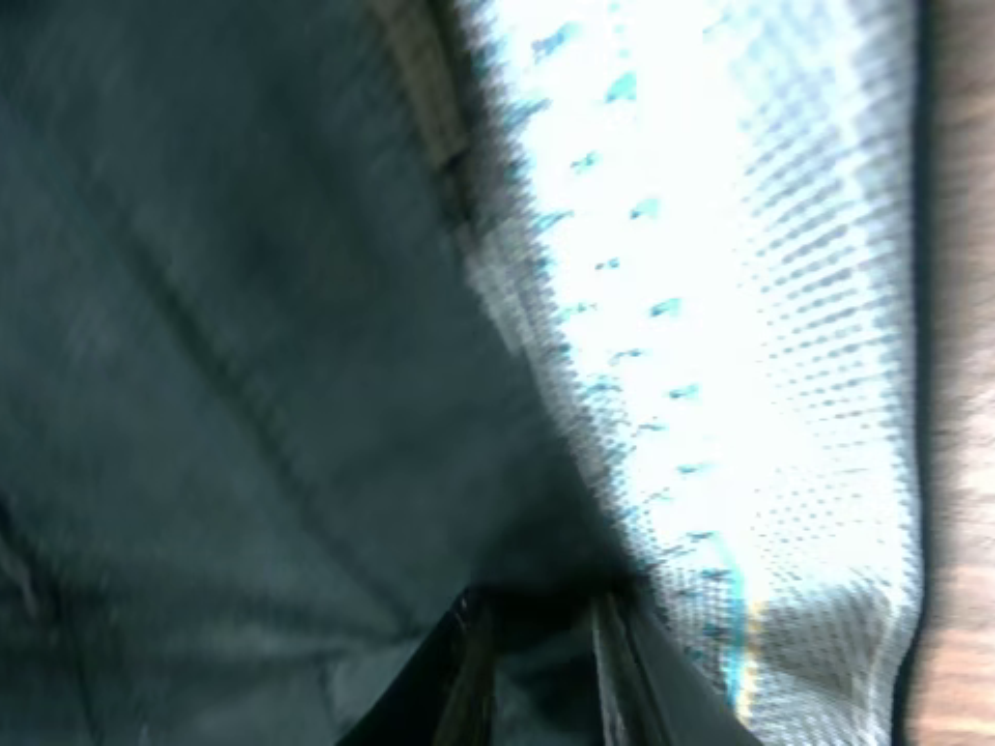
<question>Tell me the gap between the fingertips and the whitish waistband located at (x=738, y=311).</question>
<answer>About 5 cm straight-line.</answer>
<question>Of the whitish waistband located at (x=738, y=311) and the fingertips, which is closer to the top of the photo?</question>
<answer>The whitish waistband located at (x=738, y=311) is closer to the top edge than the fingertips.</answer>
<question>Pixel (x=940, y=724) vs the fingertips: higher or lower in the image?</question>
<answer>Pixel (x=940, y=724) is lower in the image.</answer>
